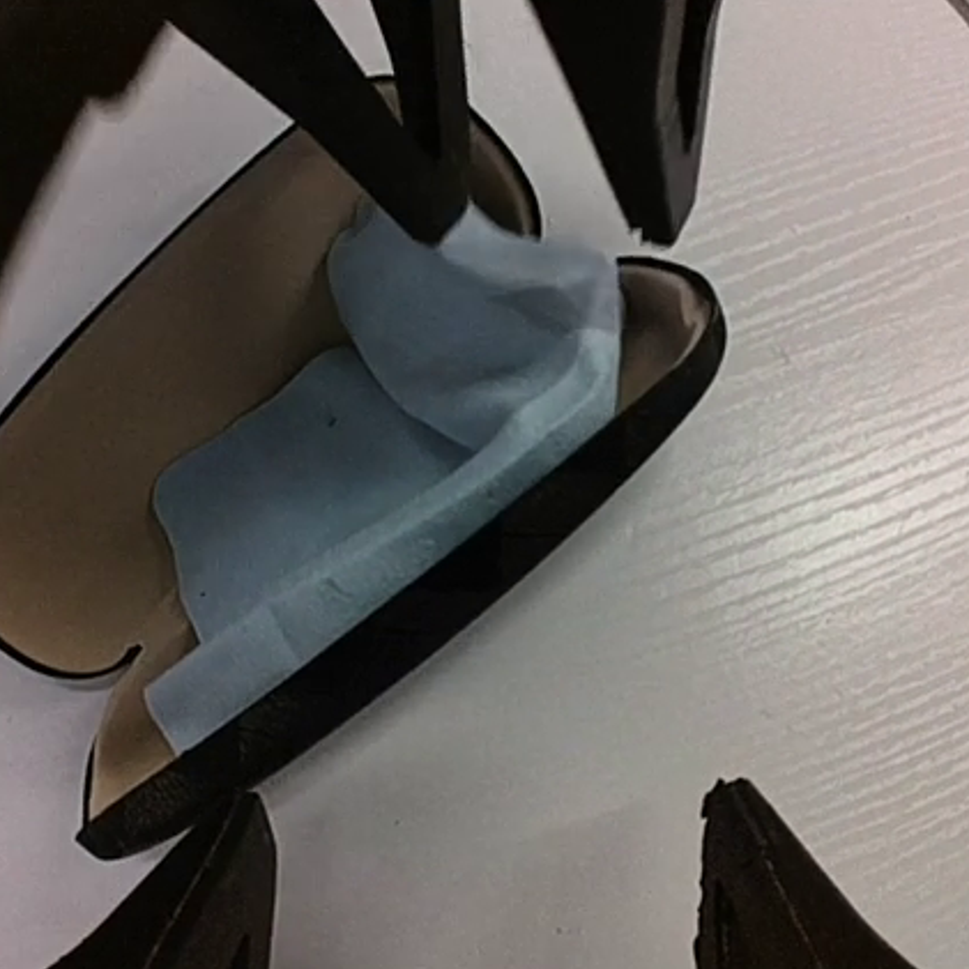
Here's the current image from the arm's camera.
- the open black case @ (443, 613) offset left or right of the fingertips: 0.3 cm to the left
- the open black case @ (443, 613) depth value: 11.6 cm
- the open black case @ (443, 613) vertical displacement from TCP boresight, wrist camera: 1.4 cm up
